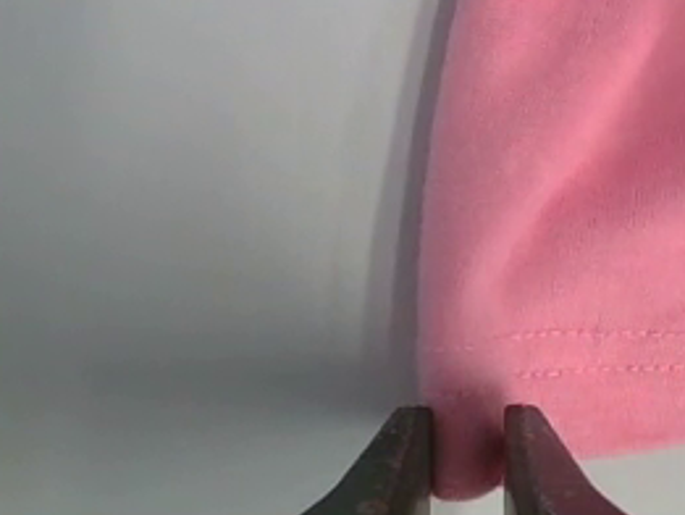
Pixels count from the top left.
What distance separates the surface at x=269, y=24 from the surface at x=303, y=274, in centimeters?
3.5 centimeters
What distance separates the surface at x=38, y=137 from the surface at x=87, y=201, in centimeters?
1.0 centimeters
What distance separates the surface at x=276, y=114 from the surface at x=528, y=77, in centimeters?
3.9 centimeters
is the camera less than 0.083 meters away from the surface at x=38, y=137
no
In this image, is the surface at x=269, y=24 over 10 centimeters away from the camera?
yes
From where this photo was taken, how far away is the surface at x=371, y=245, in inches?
Estimated at 6.1 inches.
